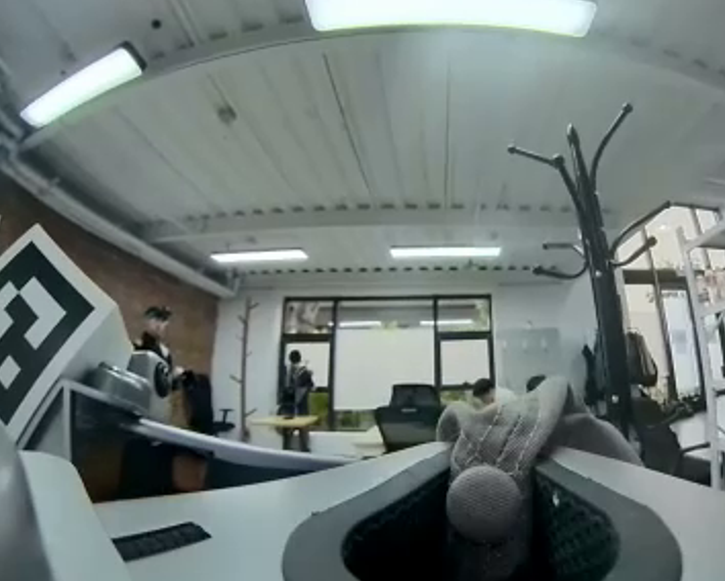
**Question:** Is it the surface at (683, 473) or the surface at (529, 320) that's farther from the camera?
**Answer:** The surface at (529, 320).

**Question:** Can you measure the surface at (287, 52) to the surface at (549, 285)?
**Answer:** 418cm.

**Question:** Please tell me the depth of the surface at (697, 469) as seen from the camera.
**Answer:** 86cm.

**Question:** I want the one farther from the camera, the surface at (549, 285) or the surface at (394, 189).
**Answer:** The surface at (549, 285).

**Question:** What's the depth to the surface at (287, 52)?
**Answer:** 135cm.

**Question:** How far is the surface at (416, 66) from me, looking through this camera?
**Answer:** 154cm.

